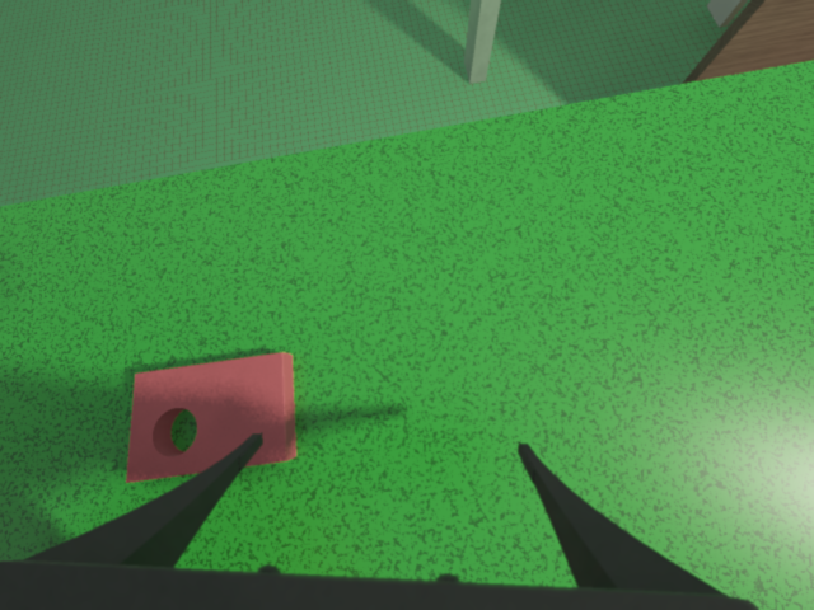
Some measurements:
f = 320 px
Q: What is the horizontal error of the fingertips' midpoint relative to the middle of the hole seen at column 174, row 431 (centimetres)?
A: 11.1 cm
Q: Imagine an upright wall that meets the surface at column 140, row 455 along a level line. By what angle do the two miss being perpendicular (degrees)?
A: 0°
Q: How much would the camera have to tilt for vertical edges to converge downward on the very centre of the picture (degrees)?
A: 15°
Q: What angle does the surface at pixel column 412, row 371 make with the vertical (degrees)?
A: 90°
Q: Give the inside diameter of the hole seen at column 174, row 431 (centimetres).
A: 2.3 cm
